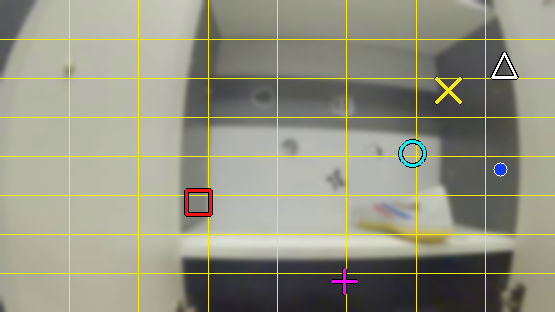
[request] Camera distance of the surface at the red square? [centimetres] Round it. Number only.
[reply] 52
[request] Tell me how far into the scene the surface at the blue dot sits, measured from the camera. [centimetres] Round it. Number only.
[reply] 42
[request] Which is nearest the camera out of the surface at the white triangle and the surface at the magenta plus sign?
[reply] surface at the white triangle
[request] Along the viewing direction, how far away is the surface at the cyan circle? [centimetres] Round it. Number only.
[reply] 61
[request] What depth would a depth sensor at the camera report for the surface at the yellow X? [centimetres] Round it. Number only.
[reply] 59
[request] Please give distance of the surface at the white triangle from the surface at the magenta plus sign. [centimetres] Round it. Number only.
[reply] 53
